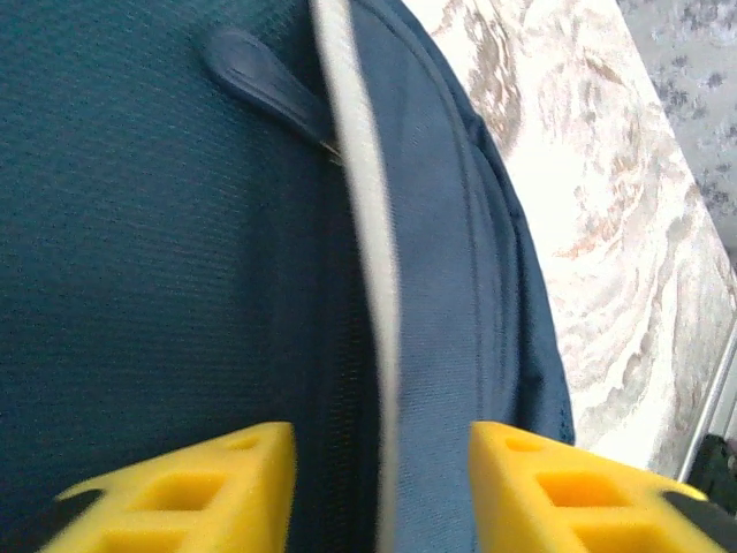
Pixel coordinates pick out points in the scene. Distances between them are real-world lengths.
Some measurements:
**Question:** Based on this photo, what's the distance between pixel 464,38 and pixel 694,274?
**Answer:** around 291 millimeters

**Question:** What's the distance to pixel 20,101 from the camera position?
**Answer:** around 68 millimeters

**Question:** Find the depth of pixel 95,358.
**Answer:** around 71 millimeters

**Question:** what is distance of pixel 630,347 to the camera
**Answer:** around 320 millimeters

**Question:** What is the distance between the camera and pixel 636,187?
**Answer:** around 333 millimeters

**Question:** Please determine whether pixel 694,274 is closer to the camera than pixel 282,168. Reply YES or NO.
**Answer:** NO

**Question:** Say how far pixel 282,168 is from pixel 20,101.
**Answer:** around 45 millimeters

